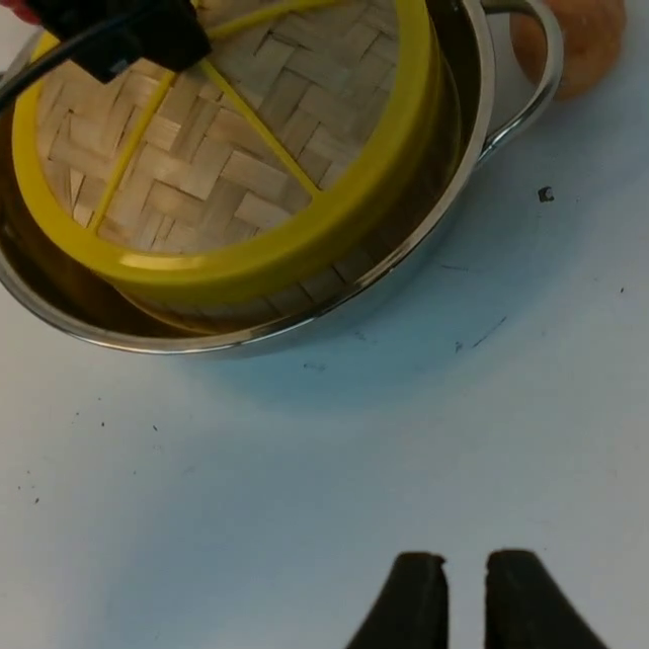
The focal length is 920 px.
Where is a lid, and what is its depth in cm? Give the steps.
Location: (207, 175)
Endpoints: (13, 150), (422, 150)
Apparent span = 422 - 13 = 409 px
True span ~ 19.9 cm
Depth = focal length * true span / apparent span = 920 * 19.9 / 409 = 44.8 cm
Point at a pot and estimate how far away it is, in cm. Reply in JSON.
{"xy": [68, 297], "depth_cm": 44.2}
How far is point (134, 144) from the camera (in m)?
0.42
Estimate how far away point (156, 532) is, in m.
0.46
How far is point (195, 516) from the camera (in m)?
0.46
